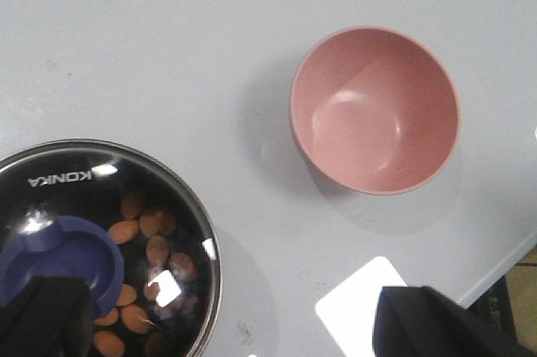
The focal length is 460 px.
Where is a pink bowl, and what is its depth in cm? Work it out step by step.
Location: (376, 109)
Edge pixels: (374, 28), (374, 193)
Span in pixels = 193 - 28 = 165 px
Physical span ≈ 13.3 cm
Depth = focal length * physical span / span in pixels = 460 * 13.3 / 165 = 37.1 cm
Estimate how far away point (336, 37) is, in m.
0.367
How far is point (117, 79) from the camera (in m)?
0.394
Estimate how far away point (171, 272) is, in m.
0.313
